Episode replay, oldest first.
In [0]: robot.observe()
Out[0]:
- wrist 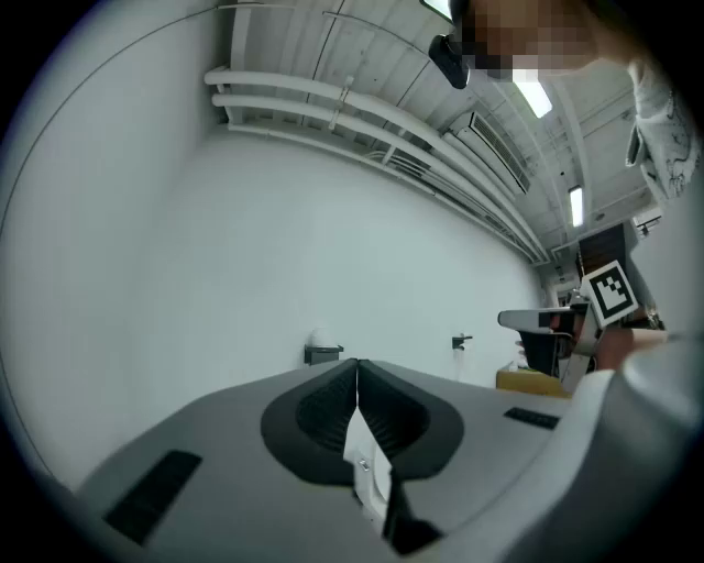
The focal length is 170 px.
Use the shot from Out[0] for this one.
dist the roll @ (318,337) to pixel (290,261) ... 40.4 cm
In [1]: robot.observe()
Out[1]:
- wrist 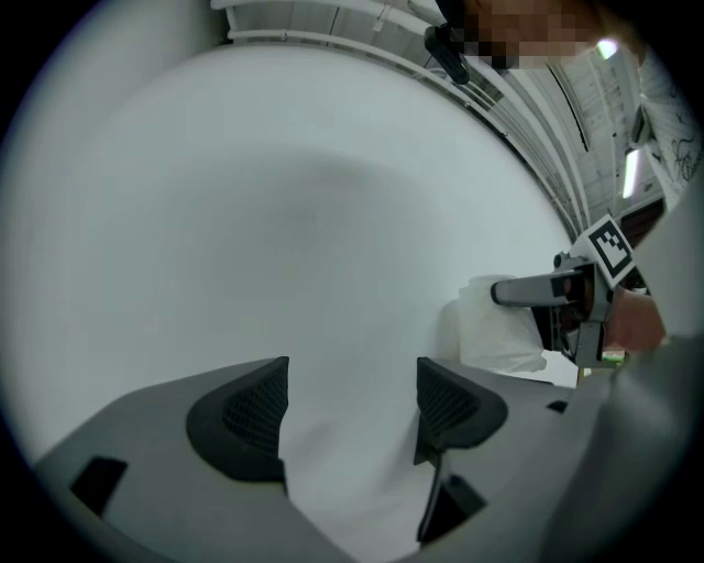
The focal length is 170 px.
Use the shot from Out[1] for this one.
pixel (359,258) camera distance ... 16.3 cm
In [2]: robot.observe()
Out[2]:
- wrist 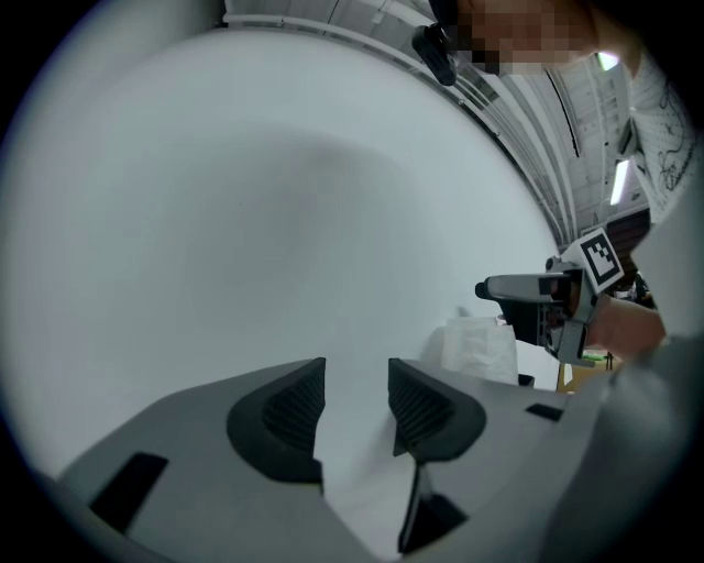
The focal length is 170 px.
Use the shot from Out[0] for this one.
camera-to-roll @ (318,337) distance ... 74.7 cm
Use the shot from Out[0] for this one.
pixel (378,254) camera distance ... 103.7 cm
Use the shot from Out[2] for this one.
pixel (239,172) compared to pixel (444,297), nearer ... pixel (239,172)
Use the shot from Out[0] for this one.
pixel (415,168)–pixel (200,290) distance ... 174.3 cm
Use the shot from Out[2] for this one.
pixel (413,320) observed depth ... 18.3 cm
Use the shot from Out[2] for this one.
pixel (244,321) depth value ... 11.9 cm
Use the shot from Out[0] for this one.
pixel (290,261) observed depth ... 81.8 cm
